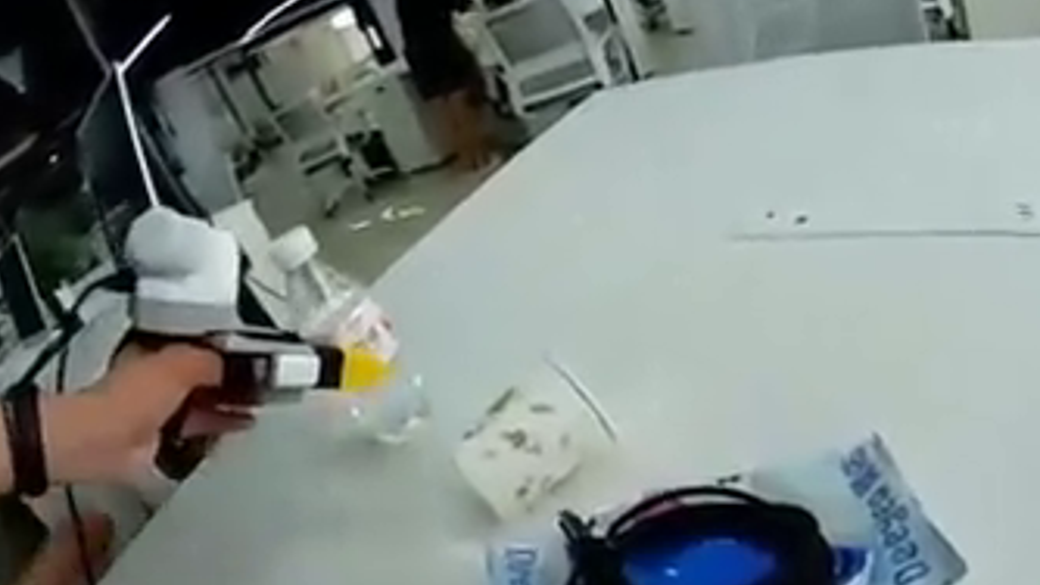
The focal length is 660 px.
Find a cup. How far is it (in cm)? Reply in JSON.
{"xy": [534, 443], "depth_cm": 36.3}
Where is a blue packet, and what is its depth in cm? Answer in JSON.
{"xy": [870, 511], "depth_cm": 27.7}
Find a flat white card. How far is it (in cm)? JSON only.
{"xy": [901, 219], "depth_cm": 47.5}
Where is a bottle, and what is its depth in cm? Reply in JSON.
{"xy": [359, 334], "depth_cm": 45.0}
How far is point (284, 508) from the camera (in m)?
0.49
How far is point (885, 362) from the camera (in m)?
0.36
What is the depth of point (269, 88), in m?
4.66
